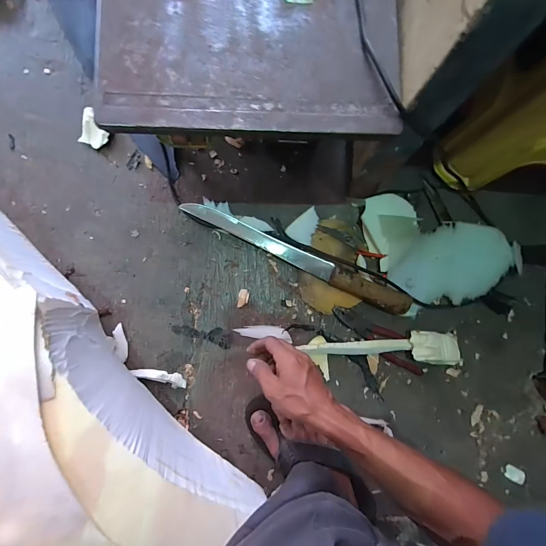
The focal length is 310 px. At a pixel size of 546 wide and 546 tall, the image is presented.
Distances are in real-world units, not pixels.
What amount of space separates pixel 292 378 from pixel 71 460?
0.236 metres

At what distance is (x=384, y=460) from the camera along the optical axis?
340 millimetres

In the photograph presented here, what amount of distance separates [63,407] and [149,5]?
0.415 m

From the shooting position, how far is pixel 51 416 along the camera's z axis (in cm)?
26.2

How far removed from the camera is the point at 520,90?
43.0 cm

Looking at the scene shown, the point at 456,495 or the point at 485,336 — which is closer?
the point at 456,495

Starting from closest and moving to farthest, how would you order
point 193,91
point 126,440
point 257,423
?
1. point 126,440
2. point 193,91
3. point 257,423

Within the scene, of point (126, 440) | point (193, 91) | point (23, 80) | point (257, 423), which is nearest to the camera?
point (126, 440)

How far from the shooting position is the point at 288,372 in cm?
39.9

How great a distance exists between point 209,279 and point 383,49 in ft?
1.349

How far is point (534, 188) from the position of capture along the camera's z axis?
1.908 ft

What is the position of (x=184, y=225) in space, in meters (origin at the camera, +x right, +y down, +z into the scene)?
(-0.158, -0.085, 0.558)

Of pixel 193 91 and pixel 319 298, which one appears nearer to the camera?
pixel 193 91

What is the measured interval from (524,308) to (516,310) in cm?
1.4

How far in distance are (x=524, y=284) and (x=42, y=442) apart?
0.775 m

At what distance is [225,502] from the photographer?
0.356 m

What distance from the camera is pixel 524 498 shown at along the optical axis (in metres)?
0.565

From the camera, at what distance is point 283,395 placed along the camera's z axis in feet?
1.266

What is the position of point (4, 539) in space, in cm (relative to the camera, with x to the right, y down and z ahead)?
(-19.8, 19.7, 23.0)

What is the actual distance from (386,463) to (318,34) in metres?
0.481

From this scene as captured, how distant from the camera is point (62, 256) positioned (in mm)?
536

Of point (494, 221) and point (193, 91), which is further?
point (494, 221)

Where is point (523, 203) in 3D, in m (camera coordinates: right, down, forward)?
(0.497, -0.137, 0.618)
